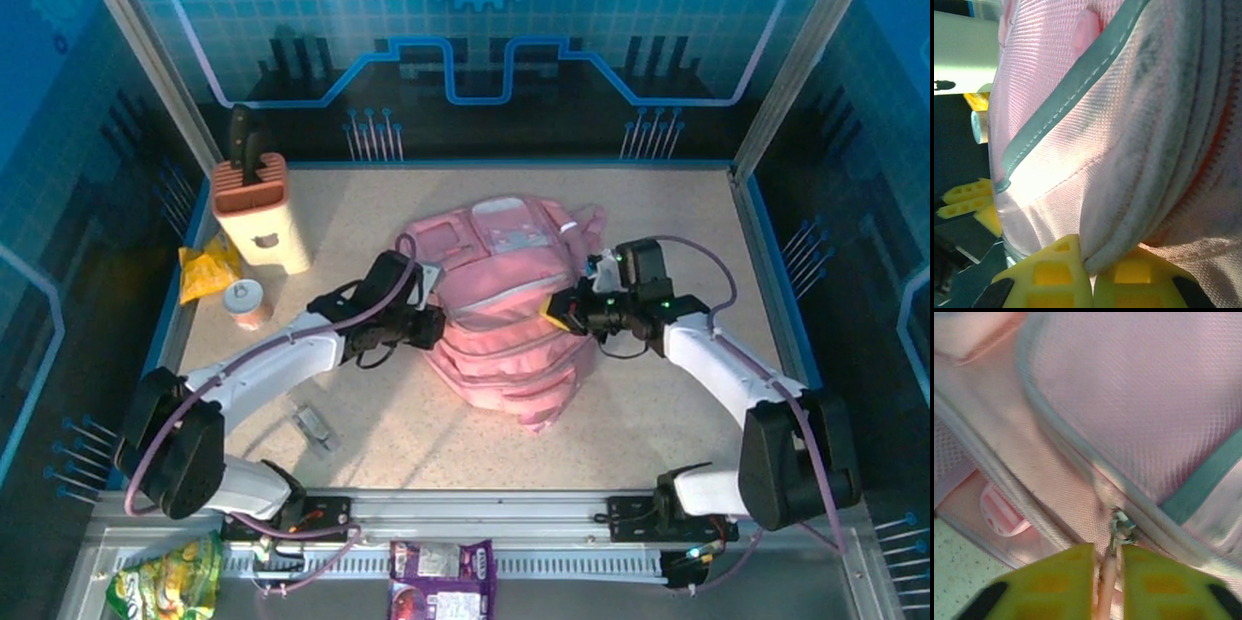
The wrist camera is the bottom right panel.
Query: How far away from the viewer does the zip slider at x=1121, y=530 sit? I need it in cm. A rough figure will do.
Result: 9
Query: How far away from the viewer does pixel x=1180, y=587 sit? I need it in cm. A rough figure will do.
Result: 6
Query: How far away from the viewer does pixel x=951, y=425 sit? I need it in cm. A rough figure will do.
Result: 12
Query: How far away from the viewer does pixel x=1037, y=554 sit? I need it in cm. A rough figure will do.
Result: 14
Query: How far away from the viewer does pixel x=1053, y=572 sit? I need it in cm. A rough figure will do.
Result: 7
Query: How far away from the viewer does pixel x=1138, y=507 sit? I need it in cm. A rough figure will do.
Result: 9
